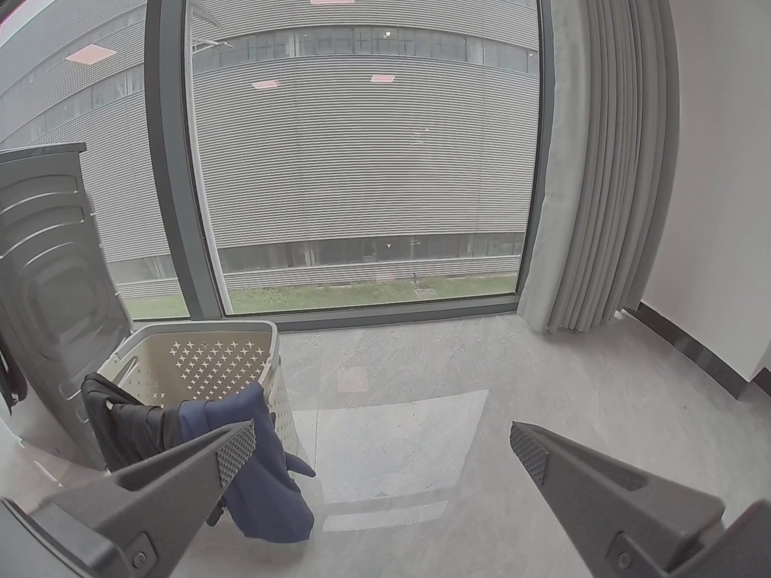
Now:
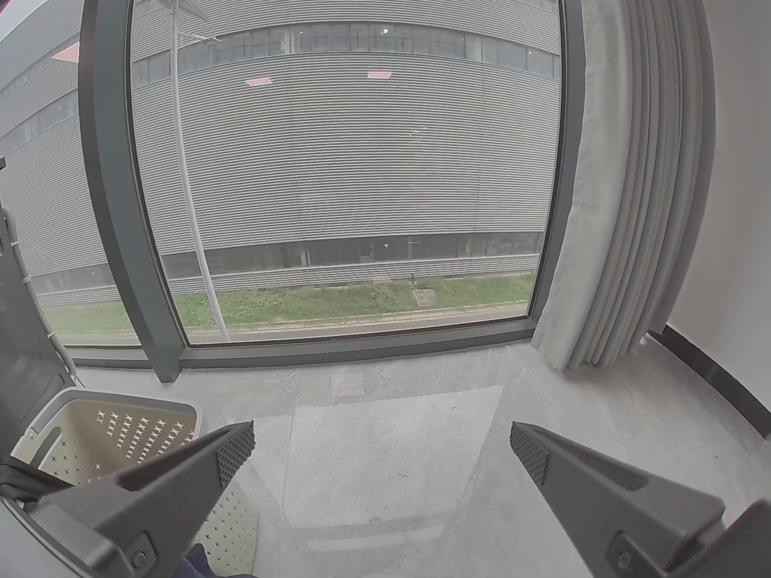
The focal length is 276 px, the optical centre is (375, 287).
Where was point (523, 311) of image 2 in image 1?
[511, 290]
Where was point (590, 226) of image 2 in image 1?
[557, 211]
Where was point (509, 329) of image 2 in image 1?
[498, 302]
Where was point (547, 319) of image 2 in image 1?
[528, 290]
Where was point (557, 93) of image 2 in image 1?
[534, 105]
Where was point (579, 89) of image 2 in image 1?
[551, 101]
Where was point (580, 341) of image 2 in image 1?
[556, 307]
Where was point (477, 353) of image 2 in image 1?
[471, 320]
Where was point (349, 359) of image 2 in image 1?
[364, 324]
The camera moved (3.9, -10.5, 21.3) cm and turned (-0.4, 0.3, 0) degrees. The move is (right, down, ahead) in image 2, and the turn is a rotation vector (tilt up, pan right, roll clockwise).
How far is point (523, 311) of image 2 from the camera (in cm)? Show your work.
In image 1: (511, 290)
Lens distortion: too large to triangulate
Estimated depth ≈ 110.9 cm
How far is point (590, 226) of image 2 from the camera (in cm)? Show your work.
In image 1: (557, 211)
Lens distortion: too large to triangulate
Estimated depth ≈ 66.0 cm
